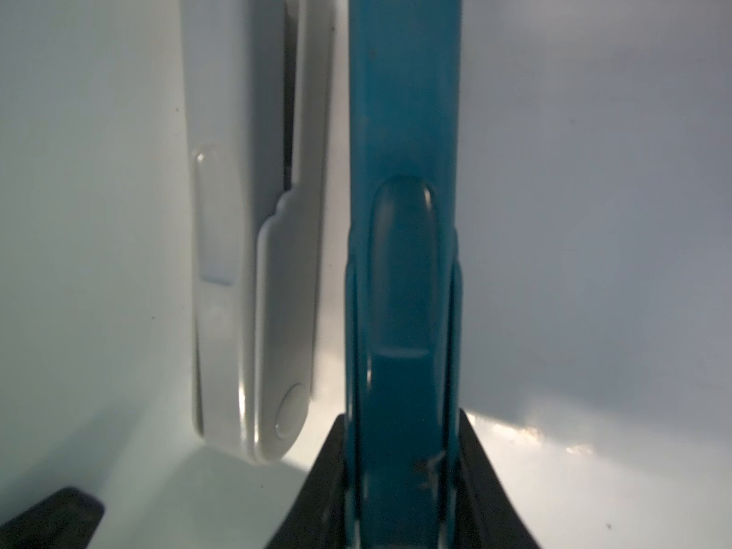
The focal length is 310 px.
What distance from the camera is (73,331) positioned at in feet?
0.300

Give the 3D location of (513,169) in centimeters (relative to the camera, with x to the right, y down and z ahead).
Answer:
(4.2, -2.8, 8.5)

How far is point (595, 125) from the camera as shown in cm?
7.6

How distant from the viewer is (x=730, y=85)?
0.066 meters

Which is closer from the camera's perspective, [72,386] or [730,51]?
[730,51]

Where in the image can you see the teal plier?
(402, 142)

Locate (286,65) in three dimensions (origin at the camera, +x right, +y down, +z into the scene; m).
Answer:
(-0.021, -0.051, 0.081)

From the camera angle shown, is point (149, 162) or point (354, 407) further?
point (149, 162)

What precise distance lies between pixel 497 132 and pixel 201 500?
156 mm

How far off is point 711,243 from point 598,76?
0.160 ft

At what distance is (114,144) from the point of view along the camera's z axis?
0.091 m

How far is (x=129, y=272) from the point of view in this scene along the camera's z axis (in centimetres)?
9.9

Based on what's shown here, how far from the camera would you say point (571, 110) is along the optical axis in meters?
0.078

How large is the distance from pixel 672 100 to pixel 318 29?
9.3cm

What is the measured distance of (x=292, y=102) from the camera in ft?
0.274

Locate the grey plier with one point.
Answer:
(251,239)

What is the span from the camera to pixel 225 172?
3.03 inches

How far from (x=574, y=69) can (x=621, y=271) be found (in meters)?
0.052

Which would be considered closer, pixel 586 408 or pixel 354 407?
pixel 354 407
